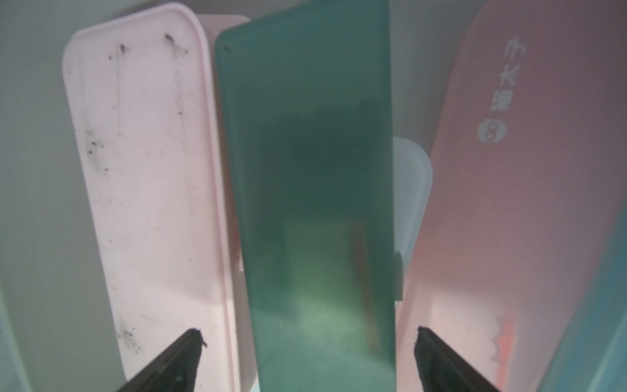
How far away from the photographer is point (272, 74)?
0.284 ft

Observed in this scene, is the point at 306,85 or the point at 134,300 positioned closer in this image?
the point at 306,85

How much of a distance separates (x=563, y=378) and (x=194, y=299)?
176 millimetres

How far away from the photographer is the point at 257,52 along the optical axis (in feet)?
0.282

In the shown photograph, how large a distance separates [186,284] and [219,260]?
0.026m

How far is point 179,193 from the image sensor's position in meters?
0.102

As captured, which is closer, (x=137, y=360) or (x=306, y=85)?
(x=306, y=85)

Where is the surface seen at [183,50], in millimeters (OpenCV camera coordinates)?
(-52, -60, 90)

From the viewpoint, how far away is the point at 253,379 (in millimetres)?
122

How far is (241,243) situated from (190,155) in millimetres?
43

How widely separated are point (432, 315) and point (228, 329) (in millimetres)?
102

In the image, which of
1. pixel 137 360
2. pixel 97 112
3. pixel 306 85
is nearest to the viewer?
pixel 306 85

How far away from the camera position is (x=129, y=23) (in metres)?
0.095

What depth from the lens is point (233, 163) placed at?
94mm

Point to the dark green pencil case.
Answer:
(305, 170)

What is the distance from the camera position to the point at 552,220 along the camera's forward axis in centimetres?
9.2

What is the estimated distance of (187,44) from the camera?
0.292ft

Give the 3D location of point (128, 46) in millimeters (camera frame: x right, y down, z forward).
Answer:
(-81, -66, 97)
